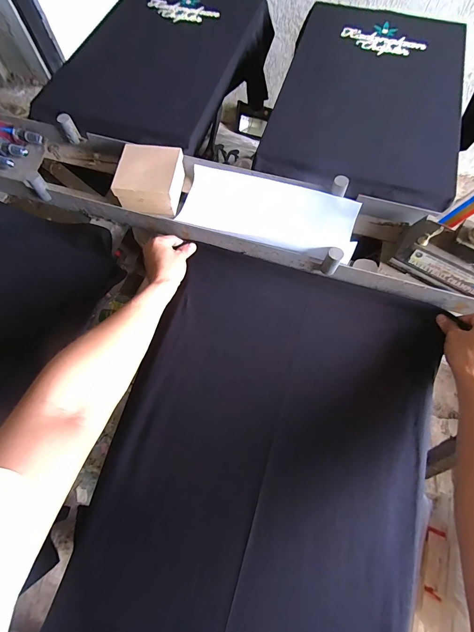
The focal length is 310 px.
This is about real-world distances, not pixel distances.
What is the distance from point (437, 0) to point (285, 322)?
1.735 meters

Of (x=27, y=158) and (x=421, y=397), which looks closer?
(x=421, y=397)

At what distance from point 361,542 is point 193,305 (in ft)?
1.321

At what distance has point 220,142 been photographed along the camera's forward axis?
1484mm

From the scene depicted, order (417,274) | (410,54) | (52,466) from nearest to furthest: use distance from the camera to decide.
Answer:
(52,466) → (417,274) → (410,54)

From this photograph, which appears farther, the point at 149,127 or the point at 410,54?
the point at 149,127

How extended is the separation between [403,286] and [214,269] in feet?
1.048

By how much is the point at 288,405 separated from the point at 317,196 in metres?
0.386

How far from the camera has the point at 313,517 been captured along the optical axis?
40.1cm

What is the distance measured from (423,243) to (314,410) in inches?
12.84

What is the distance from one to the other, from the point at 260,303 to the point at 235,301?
43mm

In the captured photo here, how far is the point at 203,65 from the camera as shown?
0.937 meters

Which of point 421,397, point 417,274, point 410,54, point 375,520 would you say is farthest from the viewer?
point 410,54

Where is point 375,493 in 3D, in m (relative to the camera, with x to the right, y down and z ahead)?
(0.184, 0.236, 0.405)

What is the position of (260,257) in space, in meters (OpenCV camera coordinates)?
(0.042, -0.105, 0.548)

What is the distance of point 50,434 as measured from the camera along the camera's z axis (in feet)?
0.925

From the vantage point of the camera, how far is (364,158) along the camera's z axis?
654mm

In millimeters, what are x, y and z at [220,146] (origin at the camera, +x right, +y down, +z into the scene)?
(-79, -800, 1445)

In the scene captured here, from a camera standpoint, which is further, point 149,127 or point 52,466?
point 149,127

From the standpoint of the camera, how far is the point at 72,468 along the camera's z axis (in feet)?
0.961

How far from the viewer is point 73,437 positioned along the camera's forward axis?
11.91 inches

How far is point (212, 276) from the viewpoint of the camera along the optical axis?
54.6 centimetres

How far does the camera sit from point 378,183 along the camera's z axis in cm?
63.8
